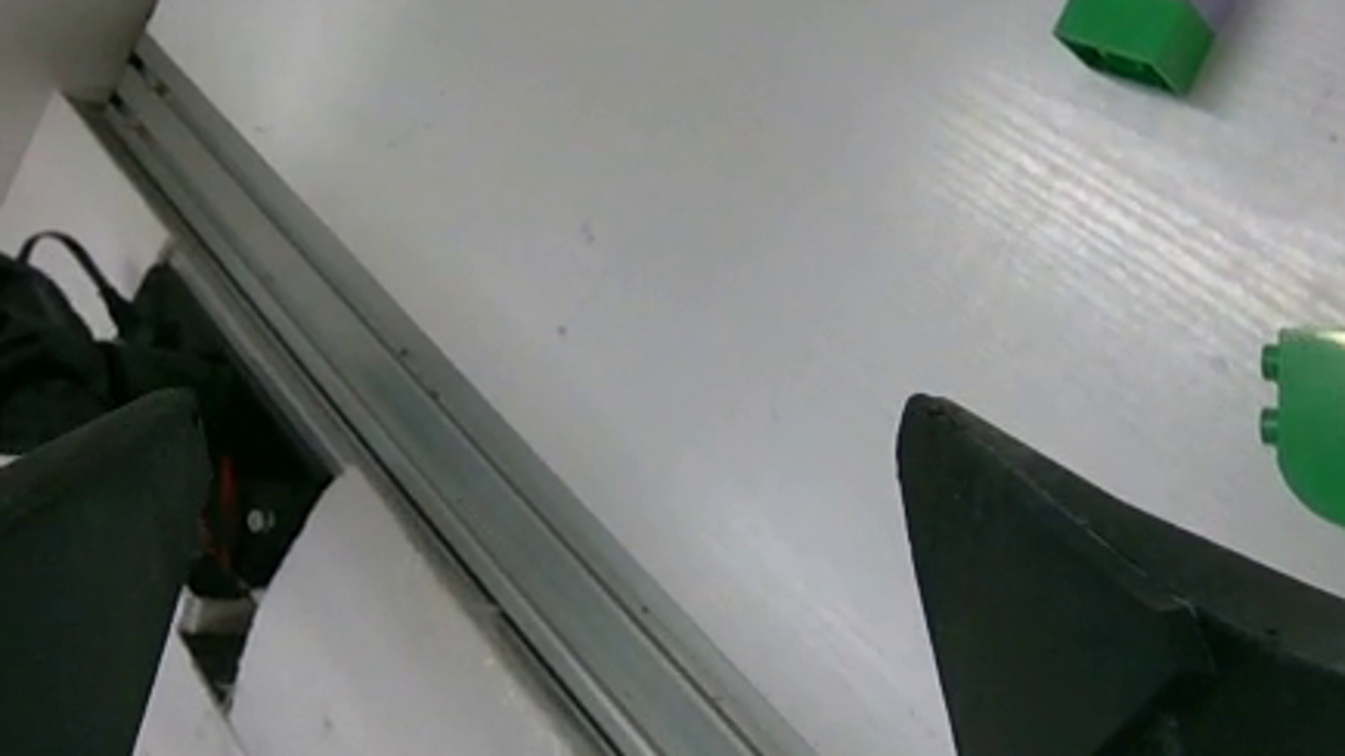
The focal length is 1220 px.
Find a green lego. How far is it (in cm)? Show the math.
Location: (1129, 29)
Endpoints: (1065, 10), (1207, 54)
Size in the image = √((1207 - 1065)² + (54 - 10)²) = 149 px
Real size ≈ 4.2 cm
Distance from the camera = focal length × real size / size in the image = 1220 × 4.2 / 149 = 34.4 cm
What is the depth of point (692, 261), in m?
0.451
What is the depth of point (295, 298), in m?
0.603
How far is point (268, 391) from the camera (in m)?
0.587
